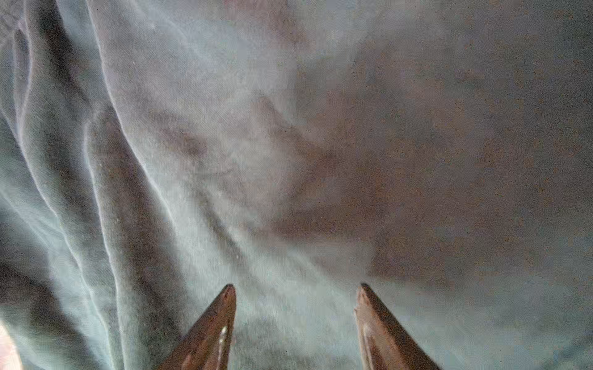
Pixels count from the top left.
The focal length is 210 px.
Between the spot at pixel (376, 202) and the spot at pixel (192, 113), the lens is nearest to the spot at pixel (376, 202).
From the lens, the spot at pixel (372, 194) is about 4.3in away.
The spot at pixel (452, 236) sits 3.9in from the camera.
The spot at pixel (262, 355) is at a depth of 5.6in.
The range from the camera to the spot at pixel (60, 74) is 6.9in.
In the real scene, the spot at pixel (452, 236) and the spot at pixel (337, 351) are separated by 3.5in, point to point.
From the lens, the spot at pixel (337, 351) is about 4.9in away.
